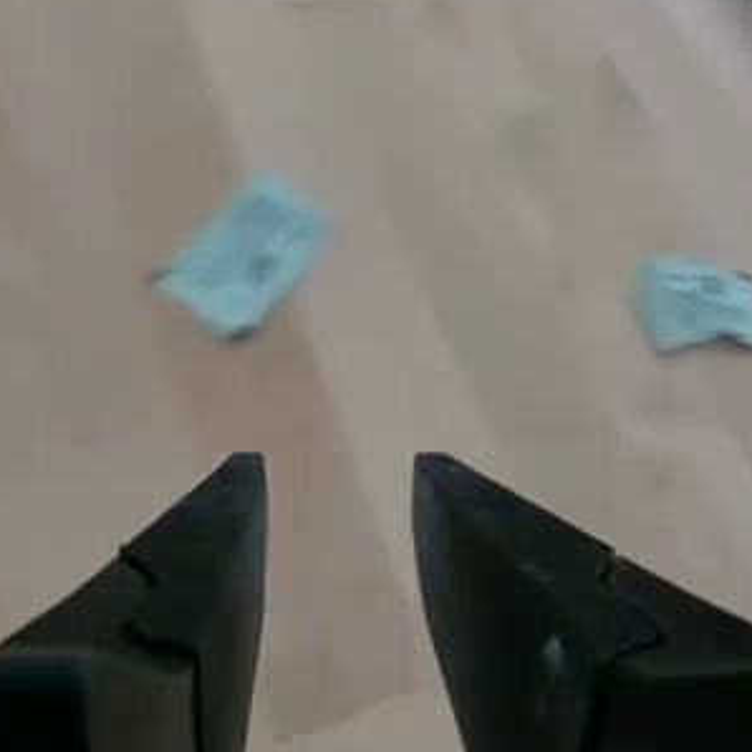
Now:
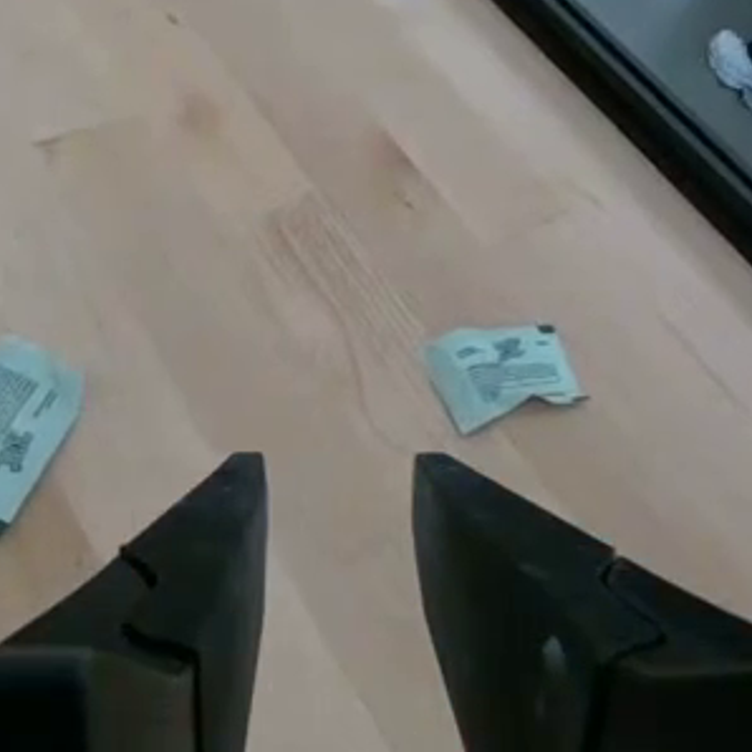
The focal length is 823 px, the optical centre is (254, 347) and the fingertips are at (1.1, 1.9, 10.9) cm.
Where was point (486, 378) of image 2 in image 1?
[687, 306]
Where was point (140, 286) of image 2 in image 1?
[381, 153]
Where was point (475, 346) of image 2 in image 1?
[680, 275]
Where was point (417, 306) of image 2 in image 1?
[631, 227]
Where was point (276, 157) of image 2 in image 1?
[515, 64]
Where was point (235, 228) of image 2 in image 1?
[473, 121]
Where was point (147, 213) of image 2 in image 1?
[392, 90]
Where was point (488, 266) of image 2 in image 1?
[698, 205]
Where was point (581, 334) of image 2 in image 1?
out of view
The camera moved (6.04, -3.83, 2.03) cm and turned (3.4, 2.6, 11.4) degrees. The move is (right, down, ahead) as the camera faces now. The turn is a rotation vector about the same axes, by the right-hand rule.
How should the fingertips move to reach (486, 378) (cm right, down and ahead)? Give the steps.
Match in image 1: (687, 306)
Lens distortion: small
Corrected for the turn = (687, 306) rotated by (-3.4, -2.6, -11.4) degrees = (628, 276)
Shift in x = 628 - 486 = 142 px
Pixels from centre = 628 - 254 = 374 px
Depth = (focal length · move right - pixels from centre · move ahead) / shift = (823 · 6.04 - 374 · 2.03) / 142 = (4970.92 - 759.22) / 142 = 4211.7 / 142 = 29.7 cm
Right of the camera = (x - centre x) · depth / focal length = (486 - 254) · 29.7 / 823 = 8.4 cm
Down from the camera = (y - centre y) · depth / focal length = (378 - 347) · 29.7 / 823 = 1.1 cm
From the fingertips = (right, down, depth) - fingertips = (8.4, 1.1, 29.7) - (1.1, 1.9, 10.9) = (7.3, -0.8, 18.8) cm
Would closing now pinch that exact spot? no
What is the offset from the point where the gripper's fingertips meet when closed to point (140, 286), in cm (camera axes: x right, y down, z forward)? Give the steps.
Match in image 1: (381, 153)
Lens distortion: small
Corrected for the turn = (381, 153) rotated by (-3.4, -2.6, -11.4) degrees = (307, 187)
Shift in x = 307 - 140 = 167 px
Pixels from centre = 307 - 254 = 53 px
Depth = (focal length · move right - pixels from centre · move ahead) / shift = (823 · 6.04 - 53 · 2.03) / 167 = (4970.92 - 107.59) / 167 = 4863.33 / 167 = 29.1 cm
Right of the camera = (x - centre x) · depth / focal length = (140 - 254) · 29.1 / 823 = -4.0 cm
Down from the camera = (y - centre y) · depth / focal length = (286 - 347) · 29.1 / 823 = -2.2 cm
From the fingertips = (right, down, depth) - fingertips = (-4.0, -2.2, 29.1) - (1.1, 1.9, 10.9) = (-5.1, -4.1, 18.2) cm
Would closing now pinch that exact spot? no
